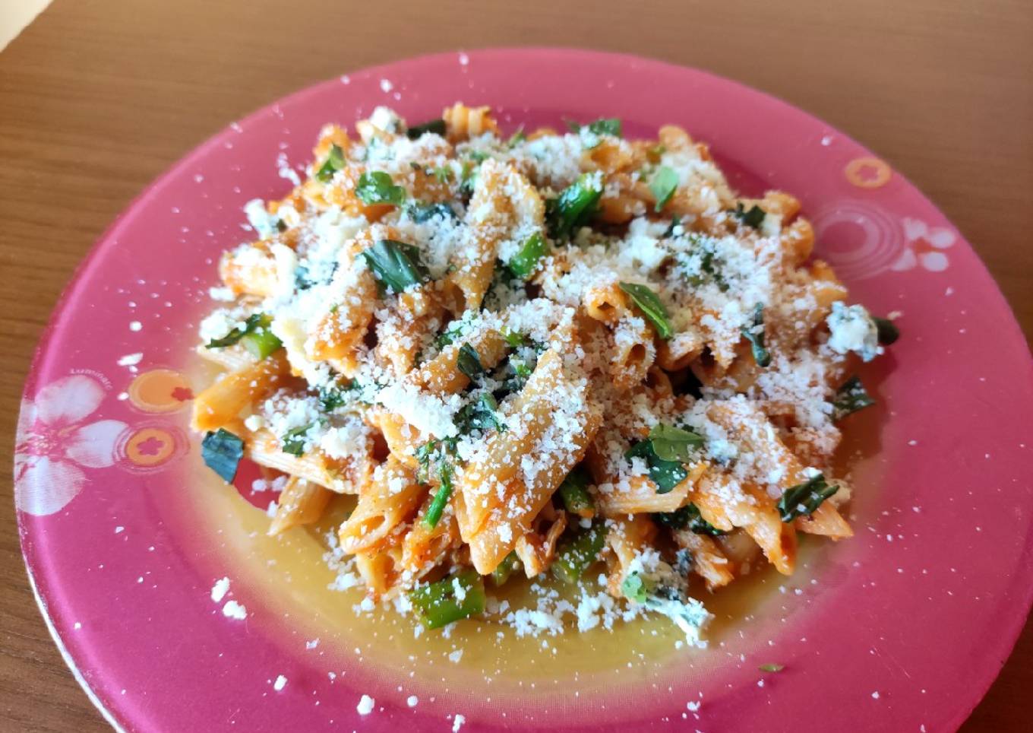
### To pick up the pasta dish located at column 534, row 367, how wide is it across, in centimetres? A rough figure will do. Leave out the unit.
17

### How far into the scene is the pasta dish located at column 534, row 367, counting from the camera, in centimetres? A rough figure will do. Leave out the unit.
23

